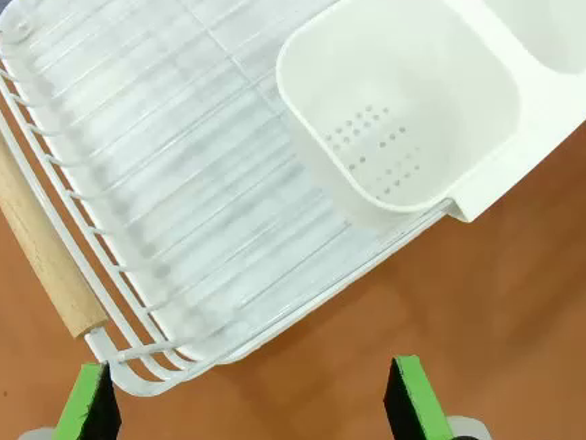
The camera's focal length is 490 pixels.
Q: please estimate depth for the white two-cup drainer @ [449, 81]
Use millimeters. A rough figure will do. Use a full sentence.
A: The white two-cup drainer @ [449, 81] appears at a camera distance of 154 millimetres.
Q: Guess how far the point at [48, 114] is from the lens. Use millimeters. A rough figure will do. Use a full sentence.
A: The picture puts the point at [48, 114] at a depth of 307 millimetres.
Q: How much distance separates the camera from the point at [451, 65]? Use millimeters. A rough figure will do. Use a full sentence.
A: The camera sees the point at [451, 65] at a depth of 154 millimetres.
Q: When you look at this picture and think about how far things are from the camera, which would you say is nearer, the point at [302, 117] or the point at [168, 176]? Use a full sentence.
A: Between the point at [302, 117] and the point at [168, 176], the one that comes first in depth is the point at [302, 117].
